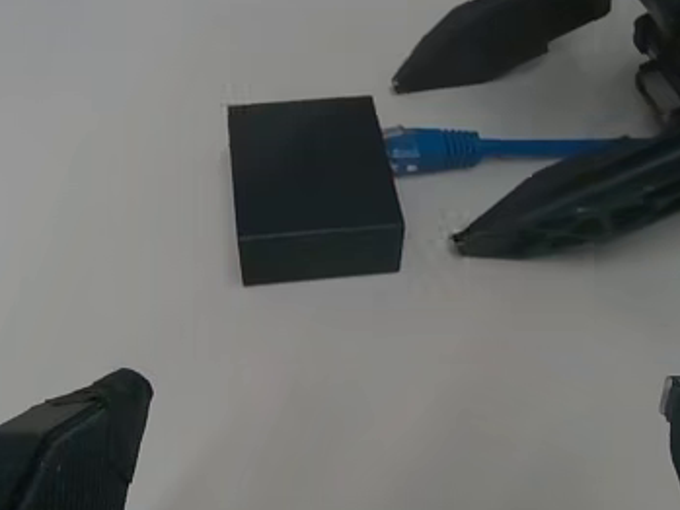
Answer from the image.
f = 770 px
[request] how far between the spot at pixel [398, 178] and the spot at pixel [507, 137]
Answer in mm.
[reply] approx. 40 mm
[request] How far is the spot at pixel [217, 170] from me, looking through this camera? Answer in mm.
[reply] approx. 235 mm
[request] Measure the straight-line distance from the spot at pixel [677, 65] to the spot at pixel [361, 398]. Answer in mm.
[reply] approx. 123 mm
